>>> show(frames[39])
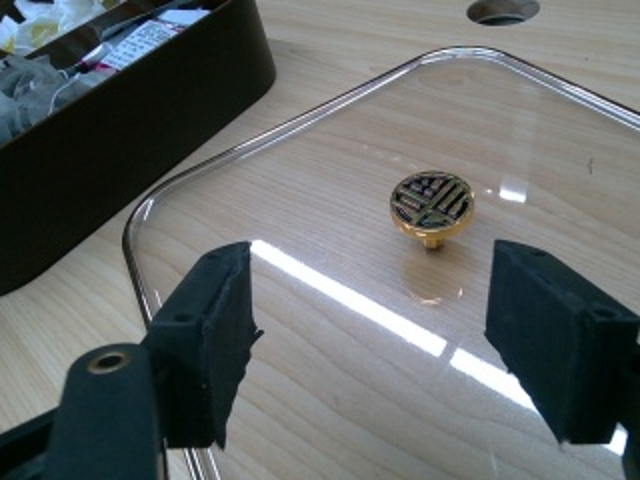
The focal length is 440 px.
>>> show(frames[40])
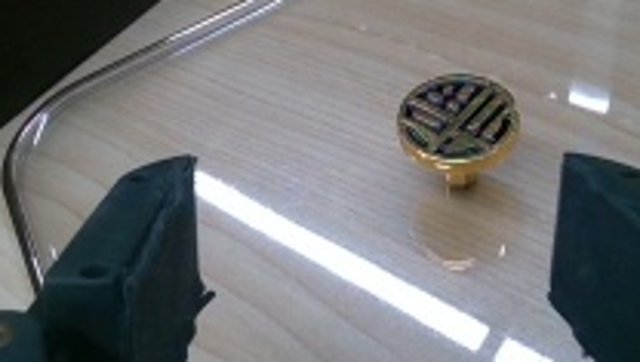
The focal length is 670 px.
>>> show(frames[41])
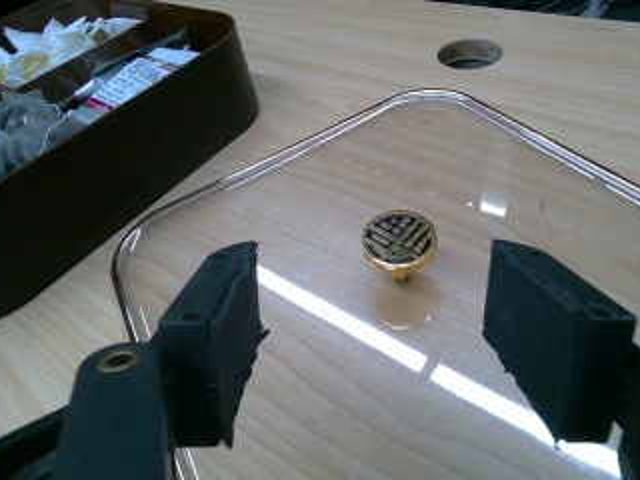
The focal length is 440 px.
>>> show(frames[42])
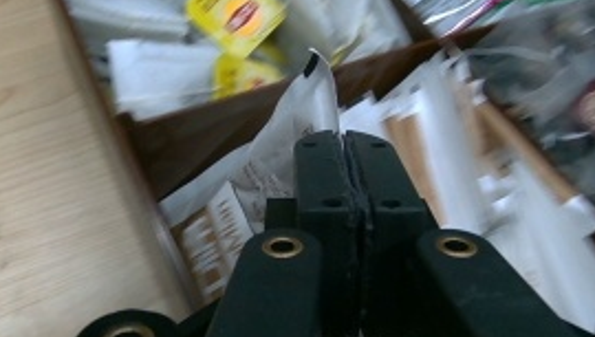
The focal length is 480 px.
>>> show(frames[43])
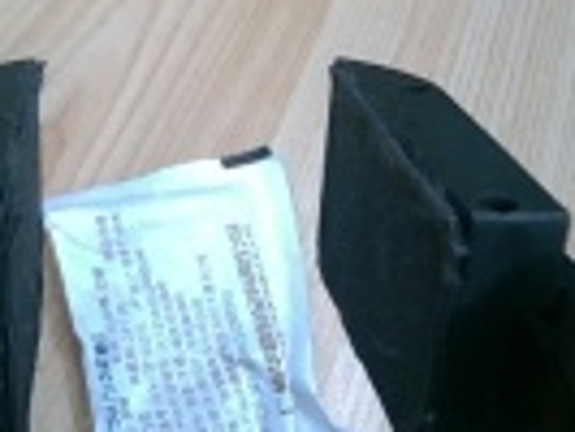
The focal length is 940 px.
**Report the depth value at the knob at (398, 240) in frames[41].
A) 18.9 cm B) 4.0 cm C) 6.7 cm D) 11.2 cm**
A

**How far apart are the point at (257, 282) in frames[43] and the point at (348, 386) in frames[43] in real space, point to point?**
2.4 cm

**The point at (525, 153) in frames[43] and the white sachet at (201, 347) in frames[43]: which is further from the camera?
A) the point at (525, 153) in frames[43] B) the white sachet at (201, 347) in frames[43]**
A

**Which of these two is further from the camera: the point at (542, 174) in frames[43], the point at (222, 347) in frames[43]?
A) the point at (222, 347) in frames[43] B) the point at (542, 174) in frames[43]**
B

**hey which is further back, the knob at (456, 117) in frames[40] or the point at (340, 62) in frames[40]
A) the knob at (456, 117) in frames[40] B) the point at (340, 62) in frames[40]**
B

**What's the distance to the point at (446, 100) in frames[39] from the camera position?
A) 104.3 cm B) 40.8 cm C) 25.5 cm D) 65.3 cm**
C

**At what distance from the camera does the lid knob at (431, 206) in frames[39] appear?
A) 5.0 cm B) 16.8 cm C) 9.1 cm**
B

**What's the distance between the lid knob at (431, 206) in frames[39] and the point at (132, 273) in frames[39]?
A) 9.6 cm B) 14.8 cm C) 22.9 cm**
B

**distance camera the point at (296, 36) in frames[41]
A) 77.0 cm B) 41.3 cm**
B

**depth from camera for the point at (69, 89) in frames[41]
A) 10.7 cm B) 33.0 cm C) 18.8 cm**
B

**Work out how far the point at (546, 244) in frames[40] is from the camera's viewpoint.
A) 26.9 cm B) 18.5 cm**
B

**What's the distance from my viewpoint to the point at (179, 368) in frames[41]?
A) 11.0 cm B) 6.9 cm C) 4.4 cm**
B

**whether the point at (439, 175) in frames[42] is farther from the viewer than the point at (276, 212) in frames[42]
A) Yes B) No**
A

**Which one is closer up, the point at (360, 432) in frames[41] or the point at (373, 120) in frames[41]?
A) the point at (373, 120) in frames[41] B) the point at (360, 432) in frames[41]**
B

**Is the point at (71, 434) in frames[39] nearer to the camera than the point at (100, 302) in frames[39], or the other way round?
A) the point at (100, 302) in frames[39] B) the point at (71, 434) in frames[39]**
B

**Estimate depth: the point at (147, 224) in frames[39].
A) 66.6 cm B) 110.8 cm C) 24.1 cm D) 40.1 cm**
C

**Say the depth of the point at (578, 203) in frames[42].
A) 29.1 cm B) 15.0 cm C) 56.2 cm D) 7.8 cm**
B

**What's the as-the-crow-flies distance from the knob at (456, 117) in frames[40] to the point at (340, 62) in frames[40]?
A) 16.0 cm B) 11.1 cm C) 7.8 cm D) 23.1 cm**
C

